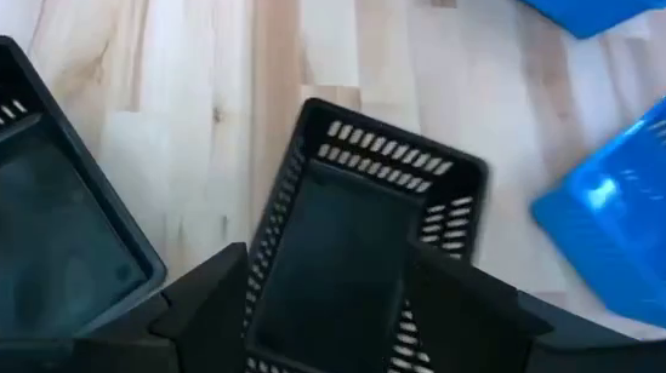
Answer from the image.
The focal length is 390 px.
To line the gripper up with the black basket seen at column 27, row 258, it needs to move 0.164 meters to the left.
Measured along the approach axis, the fingertips are short of the black basket seen at column 27, row 258 by 0.104 meters.
